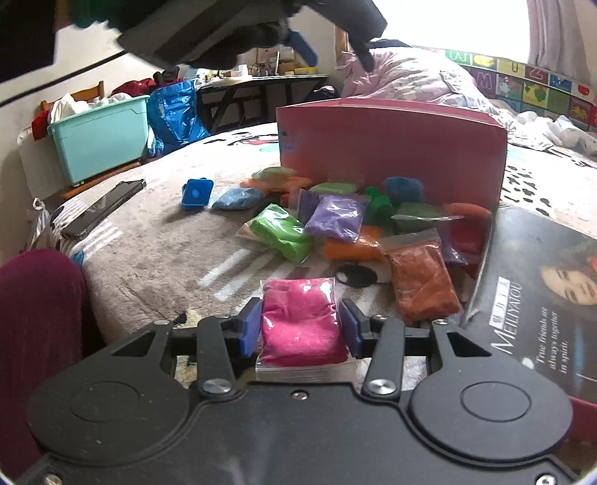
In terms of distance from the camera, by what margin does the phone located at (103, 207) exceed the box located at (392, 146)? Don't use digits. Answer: Nine centimetres.
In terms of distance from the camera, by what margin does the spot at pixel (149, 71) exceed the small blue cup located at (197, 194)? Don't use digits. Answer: Ninety-seven centimetres.
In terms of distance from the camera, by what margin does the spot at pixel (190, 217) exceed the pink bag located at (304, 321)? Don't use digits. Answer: Eighteen centimetres.
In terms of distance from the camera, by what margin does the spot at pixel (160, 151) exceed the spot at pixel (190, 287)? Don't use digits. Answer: Ninety-three centimetres.
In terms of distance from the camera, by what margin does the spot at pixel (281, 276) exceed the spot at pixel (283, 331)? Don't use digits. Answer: Ten centimetres.
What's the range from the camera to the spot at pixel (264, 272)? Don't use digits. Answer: Twenty-one centimetres.
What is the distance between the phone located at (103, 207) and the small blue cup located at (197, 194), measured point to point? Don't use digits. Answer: Nineteen centimetres.
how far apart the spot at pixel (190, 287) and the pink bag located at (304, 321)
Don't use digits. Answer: Twelve centimetres.
